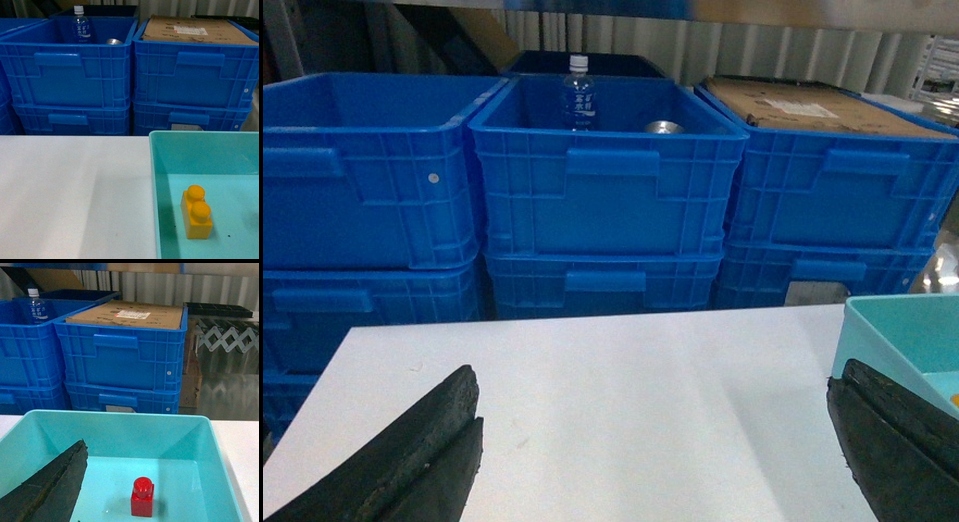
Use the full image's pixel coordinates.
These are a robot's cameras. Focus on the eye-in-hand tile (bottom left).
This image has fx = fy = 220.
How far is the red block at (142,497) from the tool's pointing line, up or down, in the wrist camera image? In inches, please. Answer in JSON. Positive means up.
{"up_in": -8}
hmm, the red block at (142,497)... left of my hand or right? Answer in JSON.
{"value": "left"}
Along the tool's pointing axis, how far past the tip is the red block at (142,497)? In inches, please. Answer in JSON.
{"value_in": 5}
